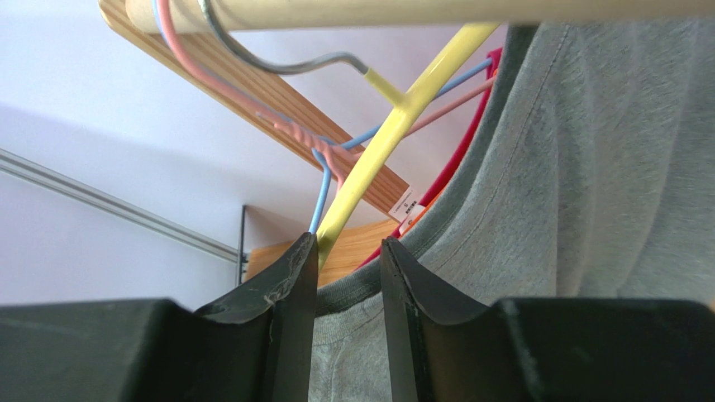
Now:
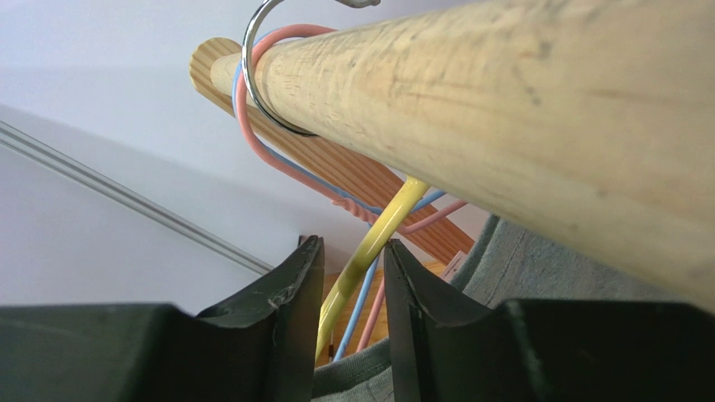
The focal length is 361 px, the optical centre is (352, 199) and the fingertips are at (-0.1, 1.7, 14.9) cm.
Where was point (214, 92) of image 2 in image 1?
[133, 31]
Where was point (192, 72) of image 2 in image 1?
[104, 5]
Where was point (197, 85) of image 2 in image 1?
[111, 22]
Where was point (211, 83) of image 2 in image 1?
[128, 19]
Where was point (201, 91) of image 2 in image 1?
[117, 30]
